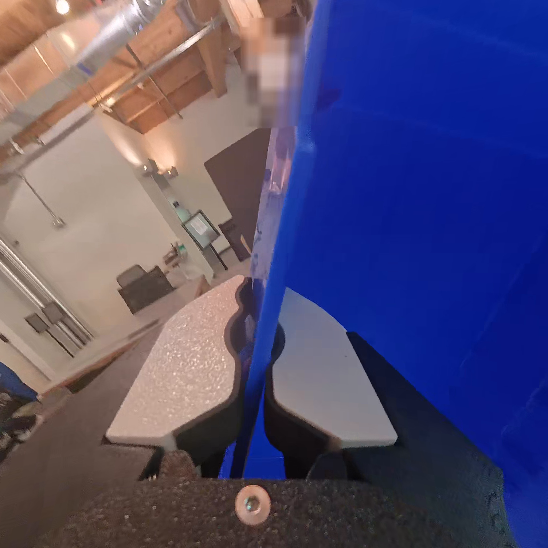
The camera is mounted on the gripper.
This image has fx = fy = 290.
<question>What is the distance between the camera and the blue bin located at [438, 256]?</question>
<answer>Close to 19.8 cm.</answer>
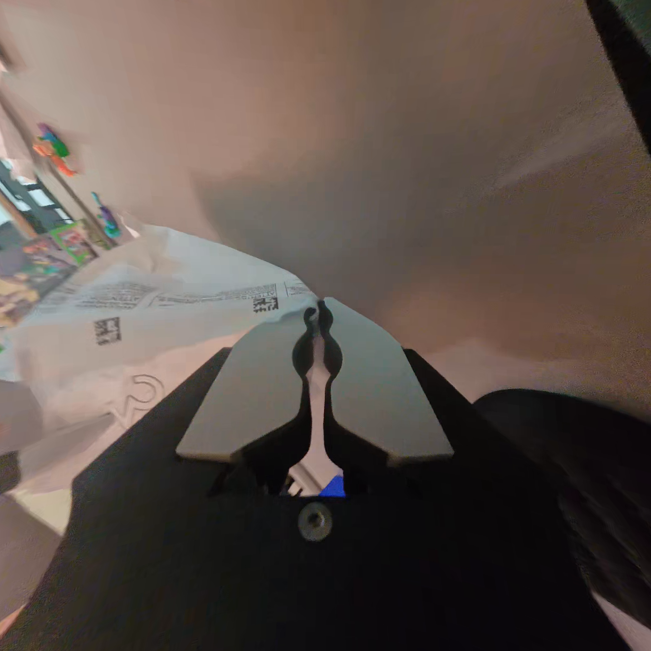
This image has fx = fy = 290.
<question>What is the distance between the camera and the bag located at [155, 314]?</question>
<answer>Close to 12.3 cm.</answer>
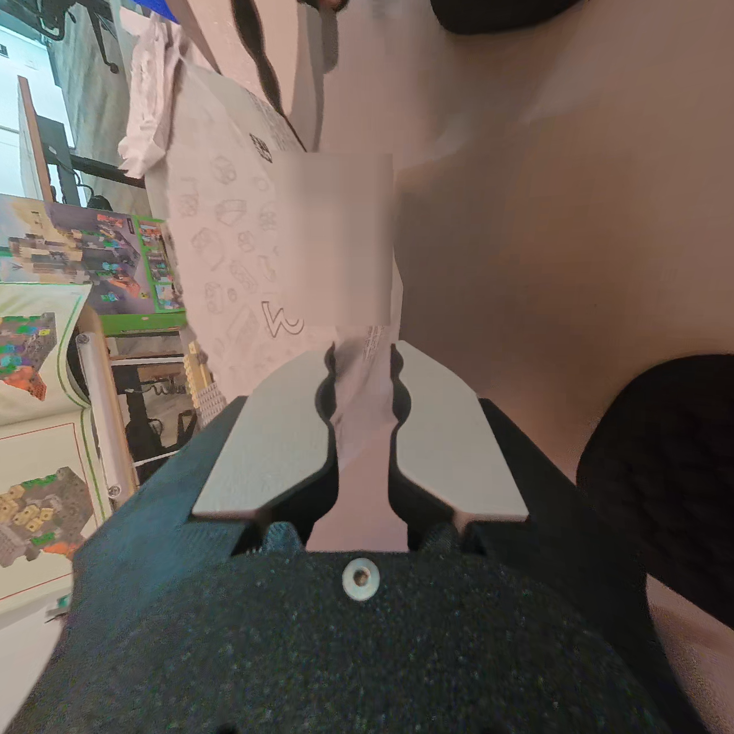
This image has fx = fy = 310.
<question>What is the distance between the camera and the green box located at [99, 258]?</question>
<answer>Close to 49.8 cm.</answer>
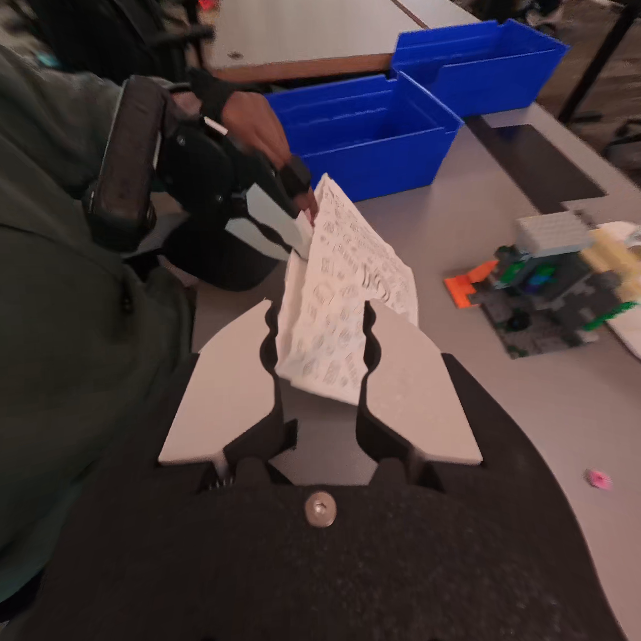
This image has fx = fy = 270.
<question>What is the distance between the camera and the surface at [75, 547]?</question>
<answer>Close to 4.8 cm.</answer>
